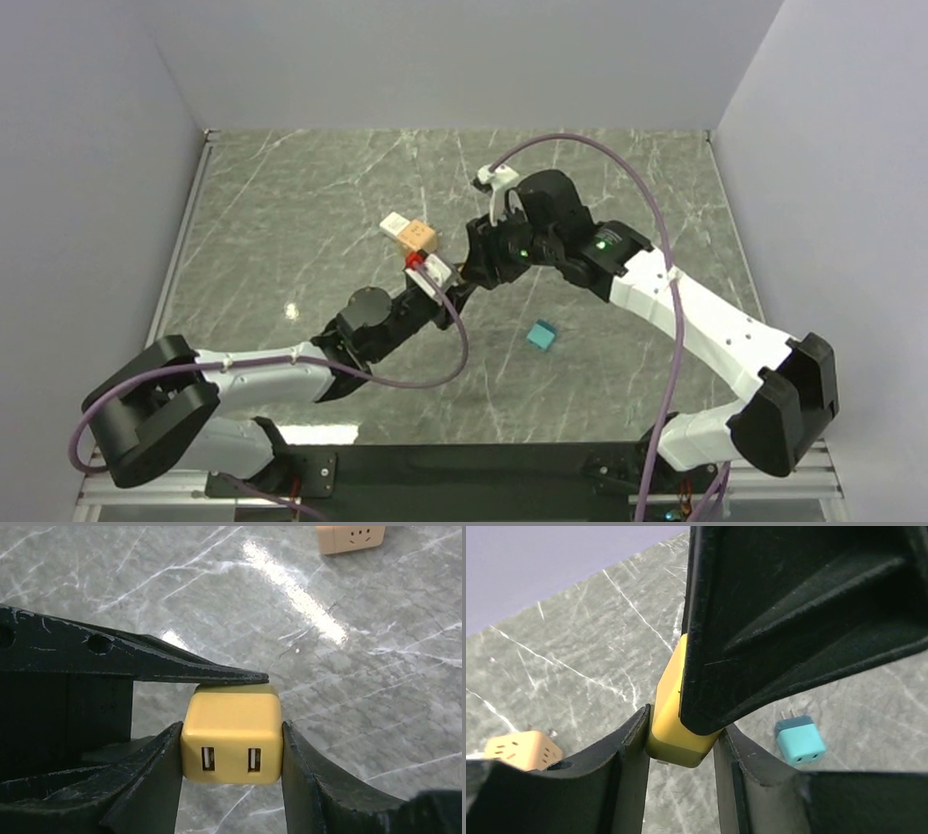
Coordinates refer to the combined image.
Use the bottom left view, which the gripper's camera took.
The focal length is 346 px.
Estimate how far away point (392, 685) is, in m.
0.319
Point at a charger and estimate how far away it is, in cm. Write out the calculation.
Location: (231, 729)
Endpoints: (182, 733), (281, 733)
Size in the image = 281 − 182 = 99 px
Actual size ≈ 3.8 cm
Depth = focal length × actual size ÷ size in the image = 346 × 3.8 ÷ 99 = 13.3 cm
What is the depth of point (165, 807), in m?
0.111
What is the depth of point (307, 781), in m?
0.083
